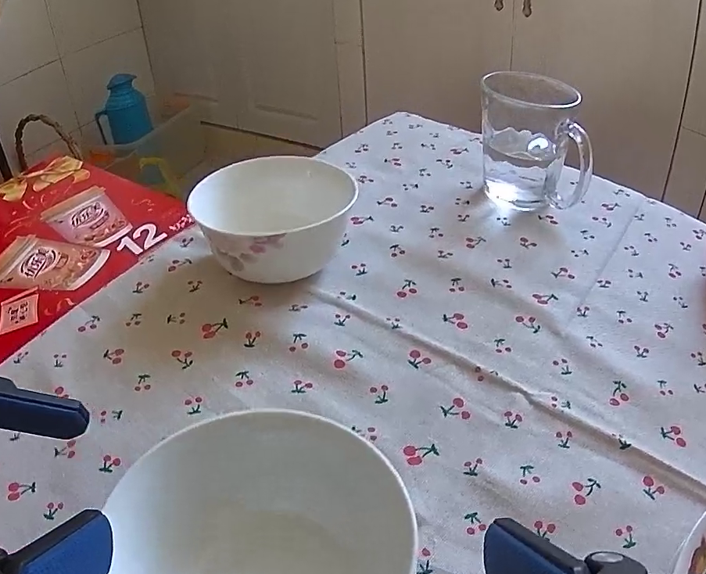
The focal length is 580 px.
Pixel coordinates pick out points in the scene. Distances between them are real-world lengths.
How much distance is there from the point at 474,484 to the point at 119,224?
40.7 centimetres

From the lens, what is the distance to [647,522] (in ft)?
0.806

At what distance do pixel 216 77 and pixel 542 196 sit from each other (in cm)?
146.8

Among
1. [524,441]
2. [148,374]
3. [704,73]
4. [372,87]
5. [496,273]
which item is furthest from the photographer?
[372,87]

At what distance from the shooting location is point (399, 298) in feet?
1.247

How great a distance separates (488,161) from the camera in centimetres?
46.9

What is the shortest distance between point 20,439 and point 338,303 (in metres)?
0.213

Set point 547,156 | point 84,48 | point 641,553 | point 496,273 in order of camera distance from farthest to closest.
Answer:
1. point 84,48
2. point 547,156
3. point 496,273
4. point 641,553

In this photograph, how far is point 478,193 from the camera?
0.489 m

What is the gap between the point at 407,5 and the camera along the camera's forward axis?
1.213 meters

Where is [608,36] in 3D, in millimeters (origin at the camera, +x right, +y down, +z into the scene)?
(499, -504, 988)

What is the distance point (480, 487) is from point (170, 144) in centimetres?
158.2

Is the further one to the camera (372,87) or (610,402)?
(372,87)

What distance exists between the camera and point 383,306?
0.373 meters

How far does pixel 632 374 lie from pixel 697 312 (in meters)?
0.102

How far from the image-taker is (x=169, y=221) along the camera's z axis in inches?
20.28

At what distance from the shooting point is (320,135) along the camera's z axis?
62.70 inches

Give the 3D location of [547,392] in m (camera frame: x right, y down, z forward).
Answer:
(0.111, 0.057, 0.314)

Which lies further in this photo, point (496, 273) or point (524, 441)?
point (496, 273)

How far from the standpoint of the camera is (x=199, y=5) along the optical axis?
60.98 inches

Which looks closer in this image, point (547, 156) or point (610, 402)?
point (610, 402)

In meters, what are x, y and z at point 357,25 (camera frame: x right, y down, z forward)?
(0.022, -0.639, 1.320)

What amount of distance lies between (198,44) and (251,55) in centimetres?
21.5
